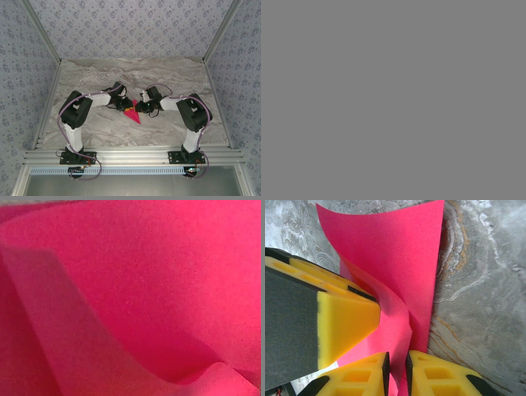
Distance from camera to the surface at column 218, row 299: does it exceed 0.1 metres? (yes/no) No.
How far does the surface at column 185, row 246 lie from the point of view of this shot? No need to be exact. 0.07 metres.
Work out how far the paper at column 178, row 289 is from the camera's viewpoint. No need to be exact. 0.07 metres.
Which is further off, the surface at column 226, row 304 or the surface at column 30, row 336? The surface at column 226, row 304.
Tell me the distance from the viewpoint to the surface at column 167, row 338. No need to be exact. 0.08 metres.
